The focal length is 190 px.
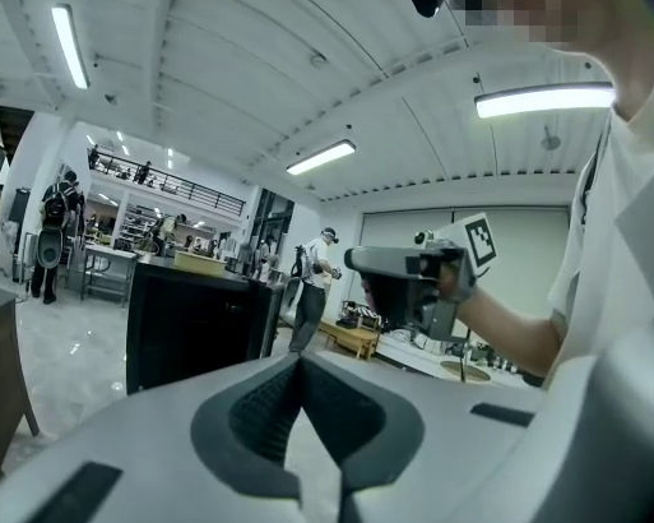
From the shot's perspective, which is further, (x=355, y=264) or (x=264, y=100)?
(x=264, y=100)

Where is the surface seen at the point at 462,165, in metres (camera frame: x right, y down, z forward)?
(1.946, -1.327, 2.333)

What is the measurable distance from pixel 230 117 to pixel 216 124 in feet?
1.10

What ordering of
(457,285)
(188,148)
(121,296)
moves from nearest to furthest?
(457,285)
(121,296)
(188,148)

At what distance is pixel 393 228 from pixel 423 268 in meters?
3.66

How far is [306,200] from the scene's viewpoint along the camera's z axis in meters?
4.33

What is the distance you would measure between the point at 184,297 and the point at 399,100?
93.10 inches

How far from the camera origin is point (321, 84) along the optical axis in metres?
1.54

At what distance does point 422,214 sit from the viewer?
330.1cm

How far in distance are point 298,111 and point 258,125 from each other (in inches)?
27.64

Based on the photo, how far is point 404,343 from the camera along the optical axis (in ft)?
9.43

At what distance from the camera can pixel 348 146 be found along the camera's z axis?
6.537 feet

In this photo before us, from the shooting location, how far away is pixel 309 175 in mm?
3491

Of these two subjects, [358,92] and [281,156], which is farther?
[281,156]

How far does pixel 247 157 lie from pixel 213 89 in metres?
1.55

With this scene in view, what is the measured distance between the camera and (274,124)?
220.4cm

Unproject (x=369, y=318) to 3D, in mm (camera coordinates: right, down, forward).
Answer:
(681, 902, 3030)

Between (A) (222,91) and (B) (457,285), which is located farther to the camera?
(A) (222,91)

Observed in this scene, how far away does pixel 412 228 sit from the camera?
3.39 m

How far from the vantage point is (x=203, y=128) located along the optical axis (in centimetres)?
224.9

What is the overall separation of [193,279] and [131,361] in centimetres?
30.7

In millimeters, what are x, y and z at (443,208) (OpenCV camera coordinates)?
(2013, -890, 3081)

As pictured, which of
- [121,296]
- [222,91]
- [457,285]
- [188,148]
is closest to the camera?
[457,285]
